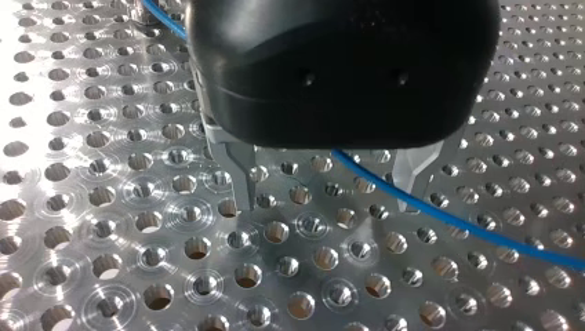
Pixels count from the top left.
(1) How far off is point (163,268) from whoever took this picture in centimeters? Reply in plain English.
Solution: Point (163,268) appears at a camera distance of 13.8 cm.
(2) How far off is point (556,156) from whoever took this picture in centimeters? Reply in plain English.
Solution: Point (556,156) appears at a camera distance of 20.4 cm.
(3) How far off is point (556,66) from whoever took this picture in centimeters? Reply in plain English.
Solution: Point (556,66) appears at a camera distance of 25.8 cm.
